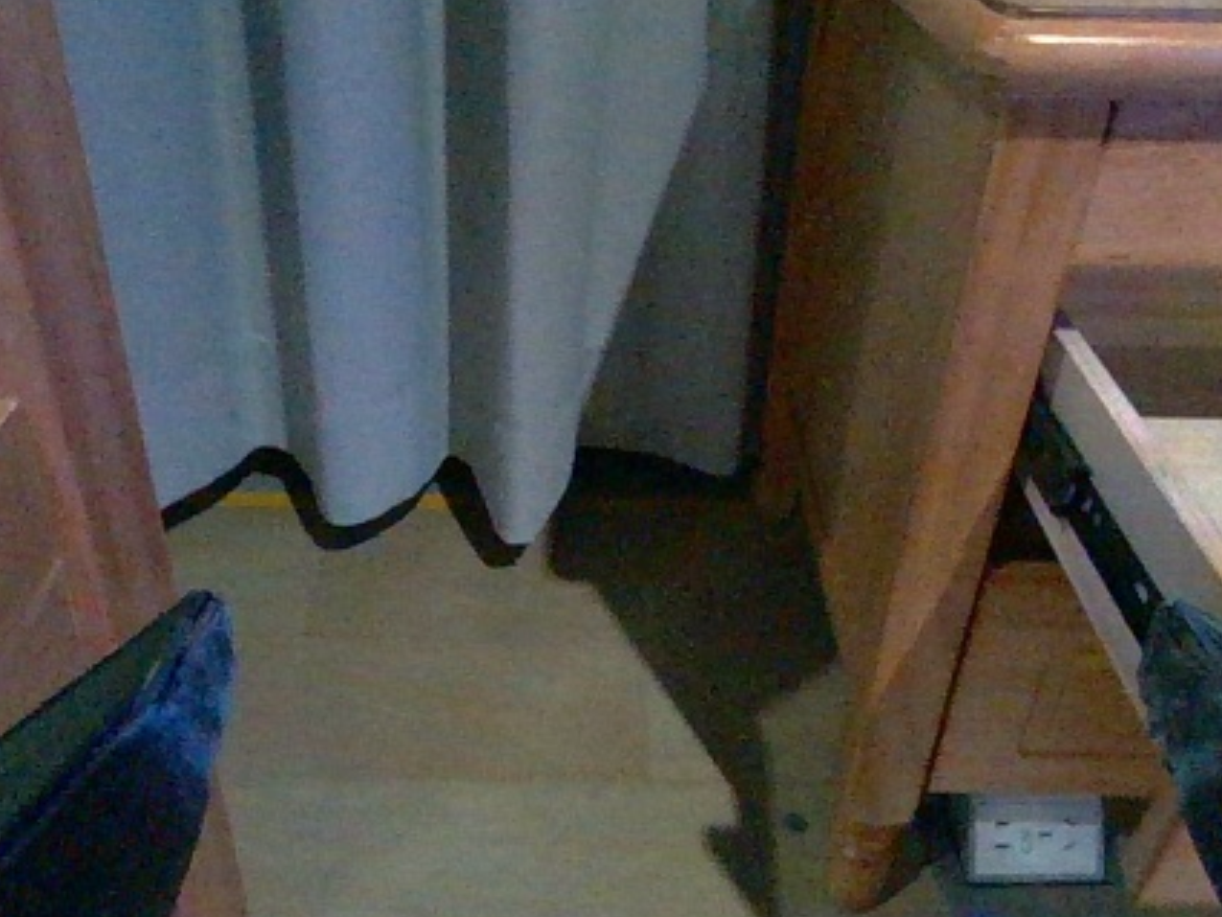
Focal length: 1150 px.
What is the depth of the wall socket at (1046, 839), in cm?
67.7
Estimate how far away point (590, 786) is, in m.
0.723
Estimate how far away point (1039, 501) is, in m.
0.440
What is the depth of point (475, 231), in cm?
78.6
